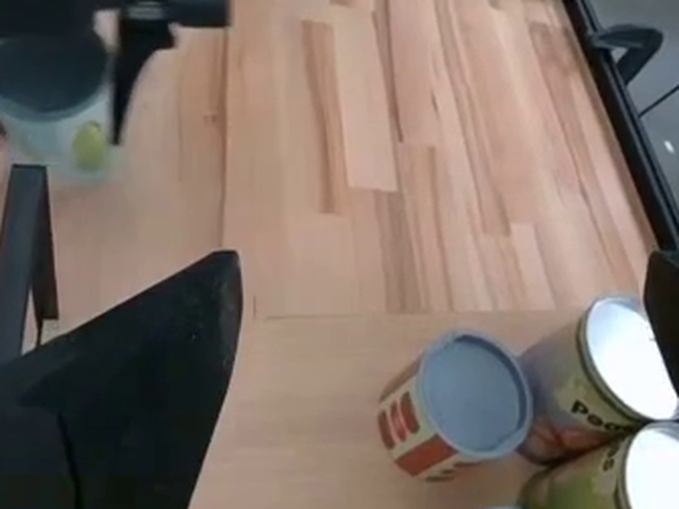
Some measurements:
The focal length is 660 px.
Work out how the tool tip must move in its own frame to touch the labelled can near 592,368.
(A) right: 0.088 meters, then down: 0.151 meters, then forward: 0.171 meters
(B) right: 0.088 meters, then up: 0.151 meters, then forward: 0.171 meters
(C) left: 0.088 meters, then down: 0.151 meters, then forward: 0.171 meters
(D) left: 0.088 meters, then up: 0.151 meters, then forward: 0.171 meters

(A)

